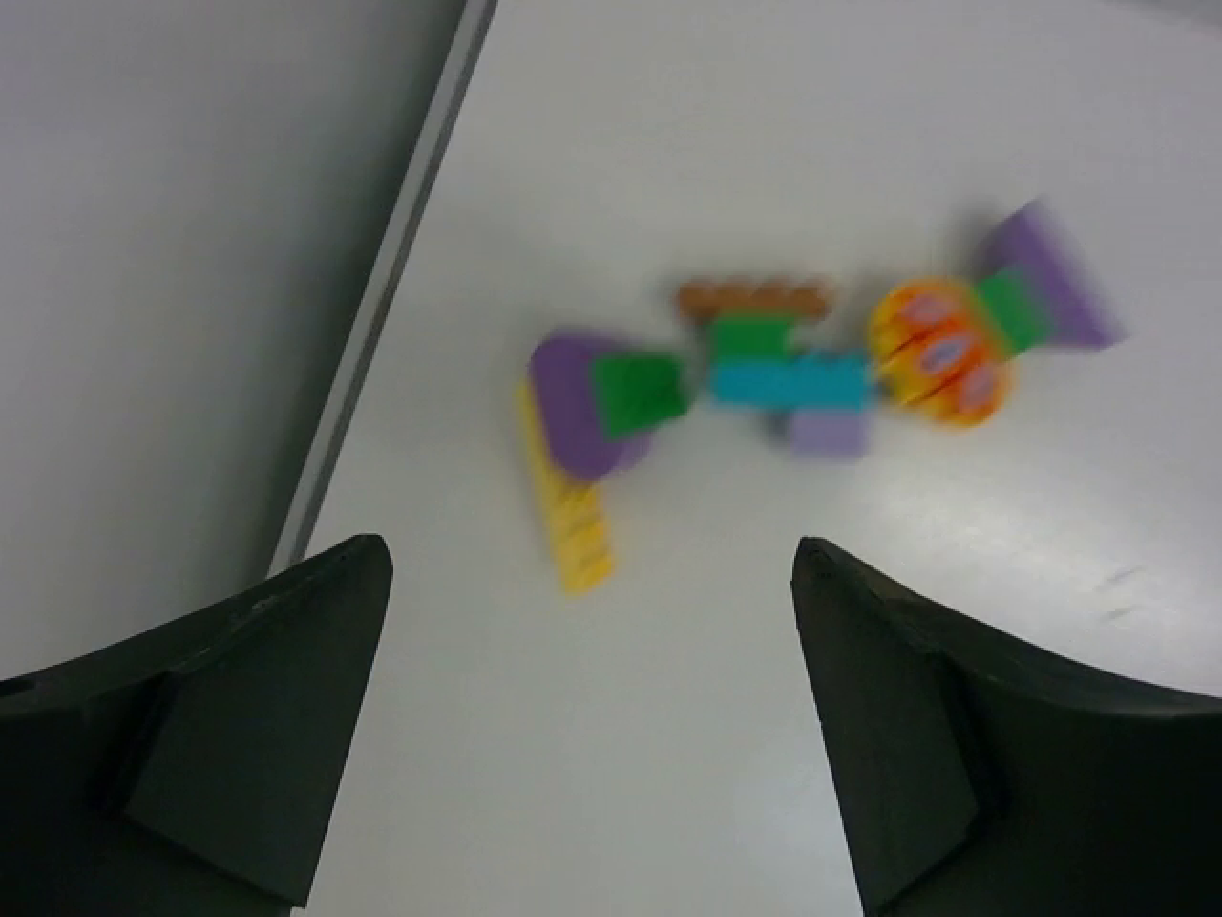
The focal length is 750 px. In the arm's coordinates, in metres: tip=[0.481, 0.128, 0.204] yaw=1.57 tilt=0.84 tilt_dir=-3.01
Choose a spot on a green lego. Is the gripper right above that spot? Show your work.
Green lego: pixel (638, 386)
Spot straight below the gripper: (669, 480)
Offset right in the picture ≈ -0.011 m
Offset up in the picture ≈ 0.042 m
Picture right, in the arm's axes = (cos(yaw), sin(yaw)) = (cos(1.57), sin(1.57)) = (0.001, 1.000)
Picture up, in the arm's axes = (-sin(yaw), cos(yaw)) = (-1.000, 0.001)
Move = offset right × picture right + offset up × picture up = -0.011 × (0.001, 1.000) + 0.042 × (-1.000, 0.001) = (-0.042, -0.011) m
Goal = tip + move = (0.481, 0.128) + (-0.042, -0.011) = (0.439, 0.117) m
Length of the move = √((-0.042)² + (-0.011)²) = 0.043 m
Lined up (within 0.02 m)? 0.043 ≥ 0.02, so no
